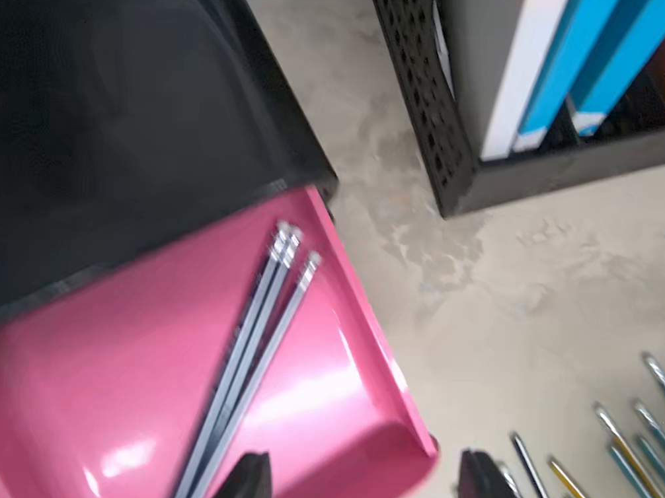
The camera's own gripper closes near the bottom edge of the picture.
Relative to the gripper, the small black rounded chest at (41,79) is on the left.
In the tool frame, the up-or-down offset from the tool line to the small black rounded chest at (41,79) is 54 mm up.
The z-distance from the camera to the small black rounded chest at (41,79) is 194 mm.
